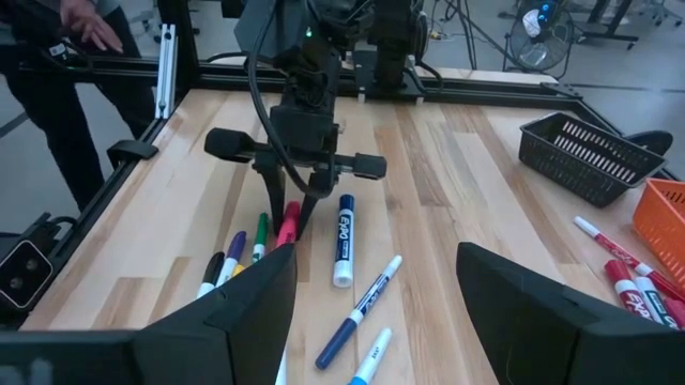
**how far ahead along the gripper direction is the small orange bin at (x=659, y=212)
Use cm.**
Looks like 25.6 cm.

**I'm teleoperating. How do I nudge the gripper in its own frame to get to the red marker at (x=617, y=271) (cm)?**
The hand-frame displacement from the fingertips to the red marker at (x=617, y=271) is 27.0 cm to the right, 14.3 cm down and 20.8 cm forward.

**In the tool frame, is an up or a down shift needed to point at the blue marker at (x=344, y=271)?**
For pointing at the blue marker at (x=344, y=271), the required vertical shift in gripper coordinates is down.

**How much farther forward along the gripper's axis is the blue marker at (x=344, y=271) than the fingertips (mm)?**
I'd say 186 mm.

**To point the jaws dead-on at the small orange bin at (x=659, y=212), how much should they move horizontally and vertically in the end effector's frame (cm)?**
Shift 34.1 cm to the right and 9.8 cm down.

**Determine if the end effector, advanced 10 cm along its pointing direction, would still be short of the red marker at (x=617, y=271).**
Yes

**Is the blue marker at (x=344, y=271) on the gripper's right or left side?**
From what I can see, left.

